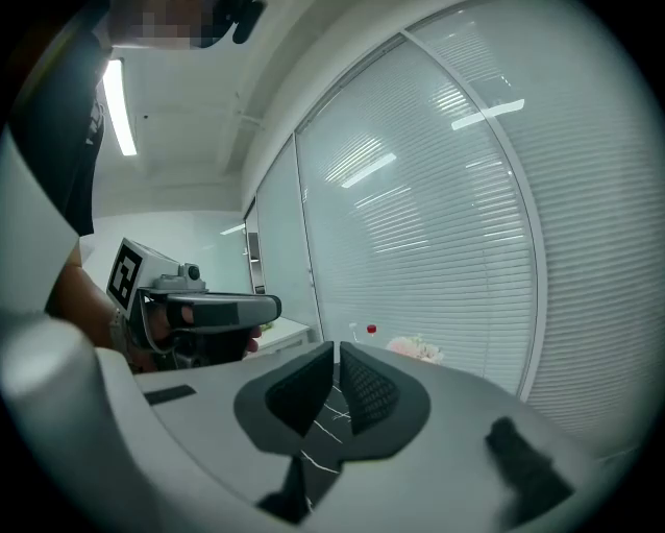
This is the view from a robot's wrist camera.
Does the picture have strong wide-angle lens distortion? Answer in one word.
Yes
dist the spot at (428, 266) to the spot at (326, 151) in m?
0.894 m.
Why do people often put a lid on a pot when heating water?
A lid keeps the heat in, so the water boils sooner.
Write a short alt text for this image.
Gripper camera view beside glass panels with blinds
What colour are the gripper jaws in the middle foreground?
The gripper jaws are black.
